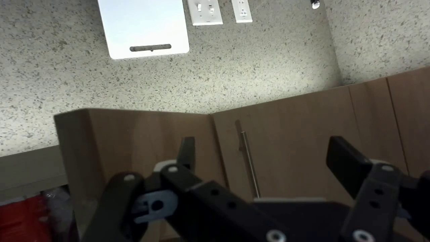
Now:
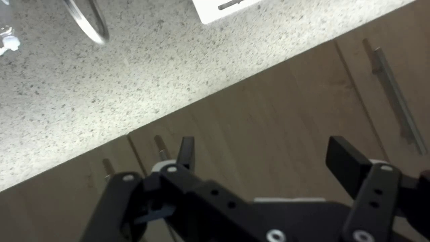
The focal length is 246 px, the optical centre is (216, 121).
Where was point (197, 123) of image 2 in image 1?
[51, 169]
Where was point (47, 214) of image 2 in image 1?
out of view
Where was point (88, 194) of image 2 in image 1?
out of view
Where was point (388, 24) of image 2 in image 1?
[258, 112]
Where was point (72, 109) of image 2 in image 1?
out of view
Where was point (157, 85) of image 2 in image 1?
[39, 107]
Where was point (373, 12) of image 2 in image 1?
[266, 92]
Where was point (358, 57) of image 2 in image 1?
[230, 135]
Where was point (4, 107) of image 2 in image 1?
out of view
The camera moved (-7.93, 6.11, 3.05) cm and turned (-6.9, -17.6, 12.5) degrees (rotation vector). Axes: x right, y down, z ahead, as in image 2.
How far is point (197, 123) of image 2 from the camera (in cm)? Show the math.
Match in image 1: (51, 169)
Lens distortion: small
With the camera's turn undone = (51, 169) rotated by (6.9, 17.6, -12.5) degrees = (155, 156)
Parallax in x = 155 − 197 = -42 px
Pixels from centre = 155 − 216 = -61 px
Depth = (focal length × move right − pixels from centre × move ahead) ÷ parallax = (246 × (-7.93) − (-61) × 3.05) ÷ (-42) = (-1950.78 − (-186.05)) ÷ (-42) = -1764.73 ÷ (-42) = 42.0 cm
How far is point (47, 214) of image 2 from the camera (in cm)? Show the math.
Match in image 1: out of view, so can't triangulate
Estimated depth ≈ 40.1 cm
